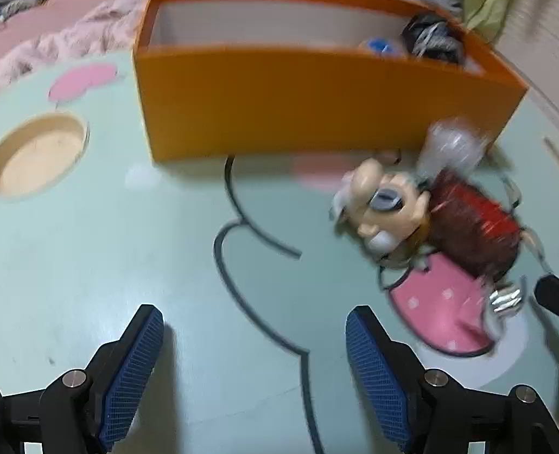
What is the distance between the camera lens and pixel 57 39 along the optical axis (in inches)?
17.76

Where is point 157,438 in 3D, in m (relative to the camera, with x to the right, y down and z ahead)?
(-0.042, 0.076, 0.096)

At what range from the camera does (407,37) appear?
0.215 m

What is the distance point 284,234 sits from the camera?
15.3cm

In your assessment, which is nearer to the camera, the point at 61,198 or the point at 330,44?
the point at 61,198

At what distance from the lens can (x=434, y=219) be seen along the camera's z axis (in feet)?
0.478

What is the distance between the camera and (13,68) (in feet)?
0.787

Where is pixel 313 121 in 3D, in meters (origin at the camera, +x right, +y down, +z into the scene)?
(0.018, -0.054, 0.165)

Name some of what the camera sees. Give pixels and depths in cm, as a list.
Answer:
- pale green counter [38, 296]: 11.7 cm
- orange container [309, 107]: 15.6 cm

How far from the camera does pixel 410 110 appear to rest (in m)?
0.168

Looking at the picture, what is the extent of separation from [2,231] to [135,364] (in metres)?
0.118

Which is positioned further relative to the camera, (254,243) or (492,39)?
(492,39)

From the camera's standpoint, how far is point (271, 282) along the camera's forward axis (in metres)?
0.139

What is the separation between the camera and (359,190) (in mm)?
135

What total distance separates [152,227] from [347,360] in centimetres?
10.3

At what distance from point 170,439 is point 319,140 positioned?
0.159 metres

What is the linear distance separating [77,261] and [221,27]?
0.635 feet

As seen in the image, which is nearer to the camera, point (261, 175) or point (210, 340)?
point (210, 340)
